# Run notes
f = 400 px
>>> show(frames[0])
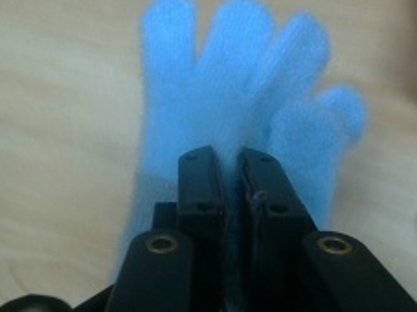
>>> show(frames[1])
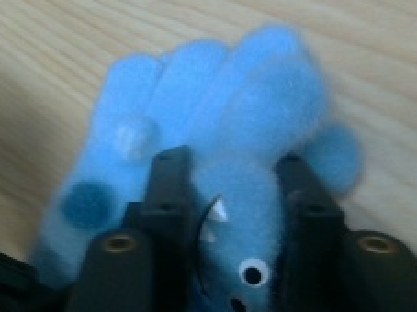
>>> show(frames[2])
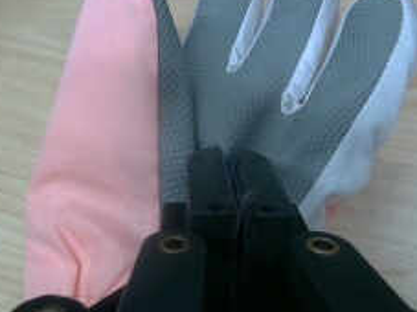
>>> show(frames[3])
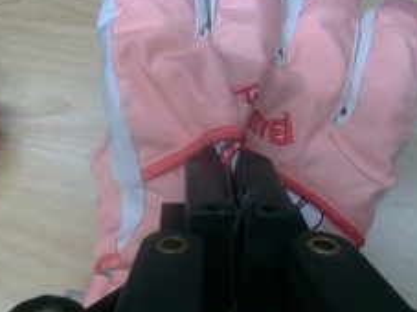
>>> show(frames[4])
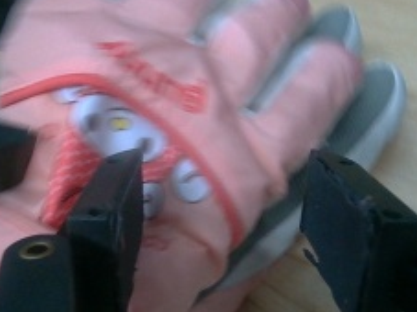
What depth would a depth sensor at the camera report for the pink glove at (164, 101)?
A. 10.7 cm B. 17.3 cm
A
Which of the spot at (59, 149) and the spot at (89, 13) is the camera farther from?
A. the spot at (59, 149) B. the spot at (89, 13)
B
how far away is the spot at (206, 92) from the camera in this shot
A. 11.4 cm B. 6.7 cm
A
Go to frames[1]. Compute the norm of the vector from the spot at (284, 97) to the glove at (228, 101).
1.3 cm
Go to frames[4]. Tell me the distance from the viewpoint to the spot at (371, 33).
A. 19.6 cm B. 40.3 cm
A
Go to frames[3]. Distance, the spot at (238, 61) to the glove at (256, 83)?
1.0 cm
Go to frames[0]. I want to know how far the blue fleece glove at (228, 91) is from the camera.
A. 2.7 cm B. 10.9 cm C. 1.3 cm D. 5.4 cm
B
